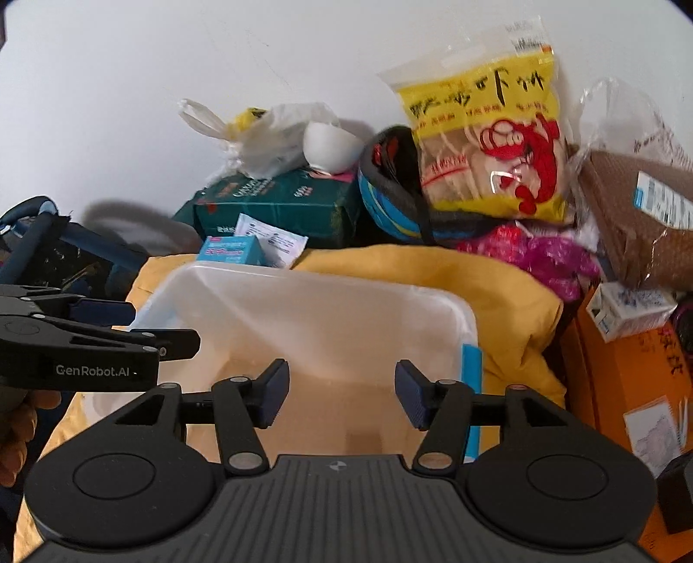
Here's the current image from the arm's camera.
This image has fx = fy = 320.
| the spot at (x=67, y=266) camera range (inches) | 28 |
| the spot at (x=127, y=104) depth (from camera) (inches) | 22 |
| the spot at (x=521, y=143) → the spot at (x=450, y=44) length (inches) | 8 |
